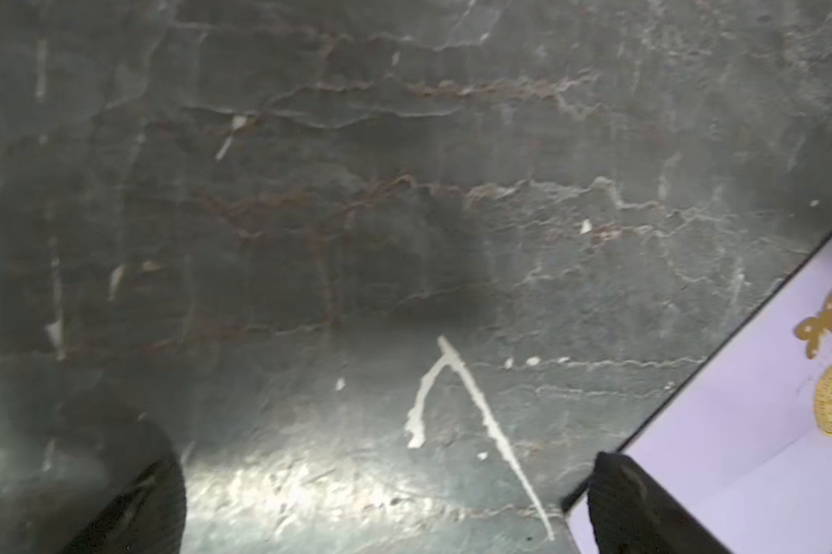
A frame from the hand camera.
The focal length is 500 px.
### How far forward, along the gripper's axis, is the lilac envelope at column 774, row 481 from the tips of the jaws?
55 millimeters

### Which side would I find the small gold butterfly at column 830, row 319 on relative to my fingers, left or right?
Right

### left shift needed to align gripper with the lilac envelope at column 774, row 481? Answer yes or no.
No

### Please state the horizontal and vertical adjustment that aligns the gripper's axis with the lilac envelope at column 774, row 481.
Right: 136 millimeters; down: 72 millimeters

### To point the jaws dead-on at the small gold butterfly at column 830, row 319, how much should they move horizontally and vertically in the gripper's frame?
Right: 155 millimeters; down: 24 millimeters

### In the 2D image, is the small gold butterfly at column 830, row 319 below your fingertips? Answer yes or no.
No

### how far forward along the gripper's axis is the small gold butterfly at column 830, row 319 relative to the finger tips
78 millimeters

